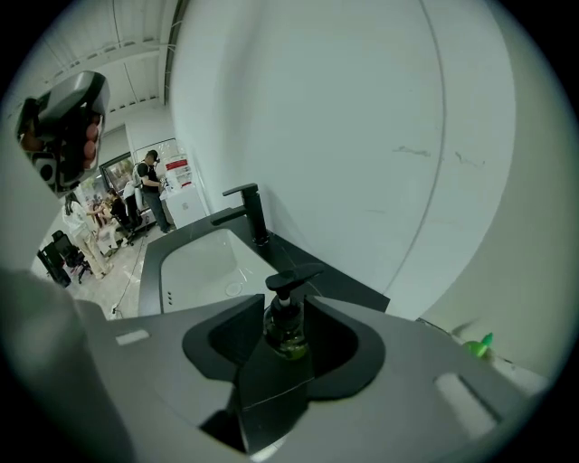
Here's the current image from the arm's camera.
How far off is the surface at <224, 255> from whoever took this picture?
20.3 inches
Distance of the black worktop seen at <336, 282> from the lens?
11.3 inches
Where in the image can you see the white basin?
<201, 263>
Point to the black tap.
<250, 211>
